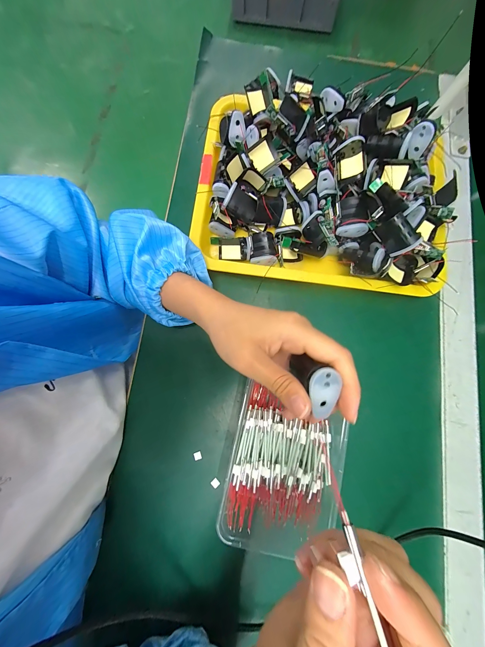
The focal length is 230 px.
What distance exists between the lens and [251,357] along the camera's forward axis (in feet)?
0.552

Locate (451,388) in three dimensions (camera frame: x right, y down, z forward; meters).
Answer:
(0.272, 0.084, 0.298)

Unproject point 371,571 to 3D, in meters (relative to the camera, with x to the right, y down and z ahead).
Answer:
(0.051, 0.097, 0.092)

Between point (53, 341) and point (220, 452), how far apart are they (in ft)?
0.698

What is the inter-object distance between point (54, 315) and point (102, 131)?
1.584 metres

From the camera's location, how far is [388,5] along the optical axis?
1.197 meters

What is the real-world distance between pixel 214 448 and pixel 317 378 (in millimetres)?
193

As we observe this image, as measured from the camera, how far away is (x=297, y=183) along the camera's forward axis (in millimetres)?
303

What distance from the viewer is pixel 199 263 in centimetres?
27.2

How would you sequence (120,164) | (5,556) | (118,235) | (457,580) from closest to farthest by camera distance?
(5,556)
(118,235)
(457,580)
(120,164)

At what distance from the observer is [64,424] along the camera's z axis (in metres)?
0.217

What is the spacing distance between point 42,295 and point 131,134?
5.068ft

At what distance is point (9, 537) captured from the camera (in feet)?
0.528

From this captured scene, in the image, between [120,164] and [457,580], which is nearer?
[457,580]

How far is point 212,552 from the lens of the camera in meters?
0.271

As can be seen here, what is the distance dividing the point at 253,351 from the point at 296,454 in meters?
0.158

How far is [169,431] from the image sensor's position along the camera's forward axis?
0.953 feet

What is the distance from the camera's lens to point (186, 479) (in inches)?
10.92

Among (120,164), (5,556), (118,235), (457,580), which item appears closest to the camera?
(5,556)

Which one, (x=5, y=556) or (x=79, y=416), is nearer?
(x=5, y=556)

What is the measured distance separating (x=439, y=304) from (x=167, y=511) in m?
0.434

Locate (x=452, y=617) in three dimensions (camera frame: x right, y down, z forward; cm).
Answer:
(23.1, 32.2, 25.8)

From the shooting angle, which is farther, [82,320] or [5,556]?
[82,320]
